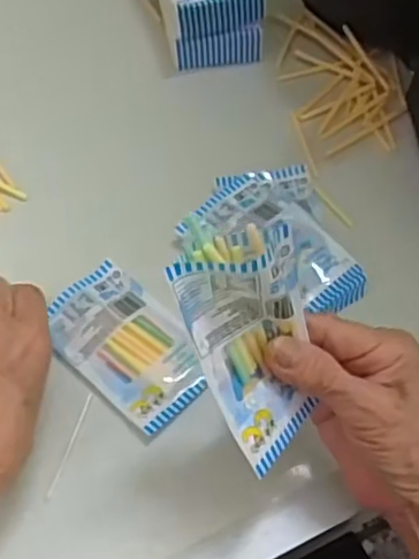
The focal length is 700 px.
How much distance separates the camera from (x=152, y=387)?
0.397m

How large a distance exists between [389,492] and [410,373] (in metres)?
0.057

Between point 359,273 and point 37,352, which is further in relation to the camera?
point 359,273

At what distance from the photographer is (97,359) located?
1.335 feet

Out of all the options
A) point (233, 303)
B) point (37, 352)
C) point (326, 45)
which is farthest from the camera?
point (326, 45)

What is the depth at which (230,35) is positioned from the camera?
0.534 m

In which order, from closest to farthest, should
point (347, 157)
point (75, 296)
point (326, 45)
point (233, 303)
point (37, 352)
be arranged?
point (233, 303) < point (37, 352) < point (75, 296) < point (347, 157) < point (326, 45)

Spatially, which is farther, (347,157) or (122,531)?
(347,157)

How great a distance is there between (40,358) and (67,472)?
74mm

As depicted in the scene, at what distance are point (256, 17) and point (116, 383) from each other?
0.968 feet

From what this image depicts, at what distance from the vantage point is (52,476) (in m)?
0.377

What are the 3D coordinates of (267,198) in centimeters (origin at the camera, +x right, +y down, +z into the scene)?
(3.8, -5.3, 46.2)

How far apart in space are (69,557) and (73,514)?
0.022 metres

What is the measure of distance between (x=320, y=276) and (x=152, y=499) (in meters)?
0.167

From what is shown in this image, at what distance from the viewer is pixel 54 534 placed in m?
0.362

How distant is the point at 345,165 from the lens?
0.497 metres

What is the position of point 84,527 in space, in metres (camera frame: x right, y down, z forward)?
(-0.067, 0.133, 0.365)

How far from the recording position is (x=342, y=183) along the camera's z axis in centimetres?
48.9

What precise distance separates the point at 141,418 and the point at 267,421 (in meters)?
0.100

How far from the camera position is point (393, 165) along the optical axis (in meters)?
0.496

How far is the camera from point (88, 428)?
0.390m

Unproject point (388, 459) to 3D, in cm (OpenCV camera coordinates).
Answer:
(8.1, 8.1, 30.6)

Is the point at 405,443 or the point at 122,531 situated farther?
the point at 122,531
